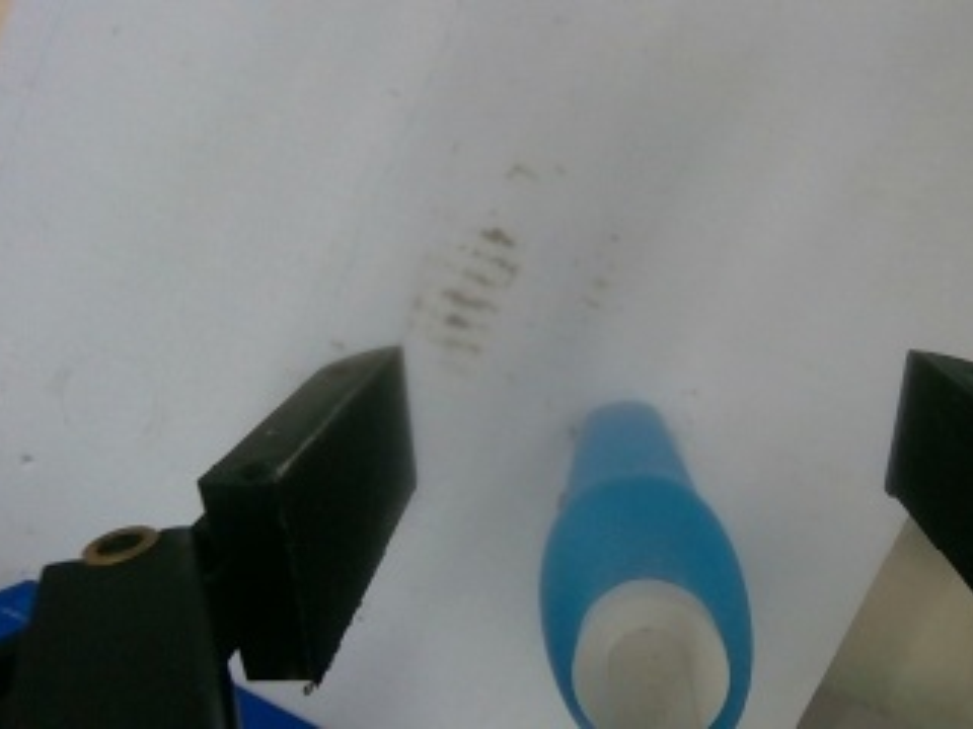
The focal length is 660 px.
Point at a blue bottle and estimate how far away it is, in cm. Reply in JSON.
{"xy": [646, 621], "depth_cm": 13.6}
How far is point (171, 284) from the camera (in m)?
0.326
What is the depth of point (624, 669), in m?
0.134
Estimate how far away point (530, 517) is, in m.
0.327
